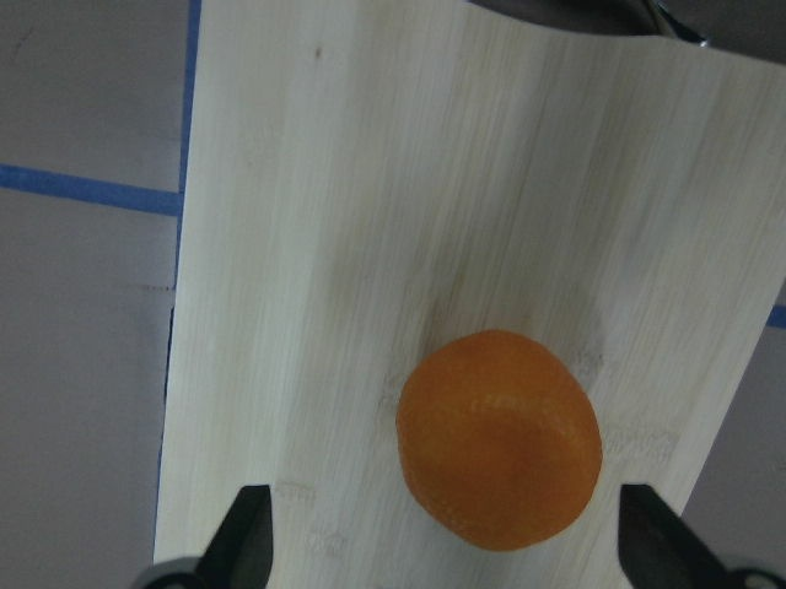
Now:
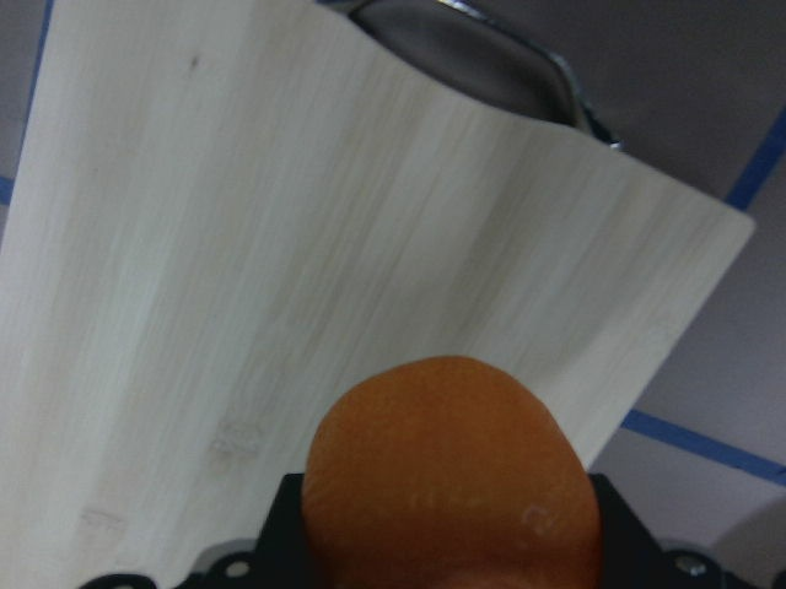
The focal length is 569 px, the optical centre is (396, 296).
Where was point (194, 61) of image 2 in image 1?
[318, 53]
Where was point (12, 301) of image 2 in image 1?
[194, 296]
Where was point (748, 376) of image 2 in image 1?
out of view
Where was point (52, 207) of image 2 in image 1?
[218, 206]
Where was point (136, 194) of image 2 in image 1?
[285, 179]
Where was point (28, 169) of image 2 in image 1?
[196, 177]
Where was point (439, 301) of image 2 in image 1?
[564, 224]
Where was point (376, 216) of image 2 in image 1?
[493, 155]
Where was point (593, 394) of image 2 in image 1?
[732, 290]
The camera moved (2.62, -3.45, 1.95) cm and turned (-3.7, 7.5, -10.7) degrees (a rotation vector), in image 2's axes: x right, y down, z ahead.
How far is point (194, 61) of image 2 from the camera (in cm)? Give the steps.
In image 1: (318, 53)
Lens distortion: small
Corrected for the turn = (318, 53) rotated by (3.7, -7.5, 10.7) degrees = (290, -16)
Parallax in x = 290 - 194 = 96 px
Pixels from centre = 290 - 396 = -106 px
Depth = (focal length · move right - pixels from centre · move ahead) / parallax = (569 · 2.62 - (-106) · 1.95) / 96 = (1490.78 - (-206.7)) / 96 = 1697.48 / 96 = 17.7 cm
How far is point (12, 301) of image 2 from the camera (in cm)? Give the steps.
In image 1: (194, 296)
Lens distortion: small
Corrected for the turn = (194, 296) rotated by (3.7, -7.5, 10.7) degrees = (112, 211)
Parallax in x = 112 - 12 = 100 px
Pixels from centre = 112 - 396 = -284 px
Depth = (focal length · move right - pixels from centre · move ahead) / parallax = (569 · 2.62 - (-284) · 1.95) / 100 = (1490.78 - (-553.8)) / 100 = 2044.58 / 100 = 20.4 cm
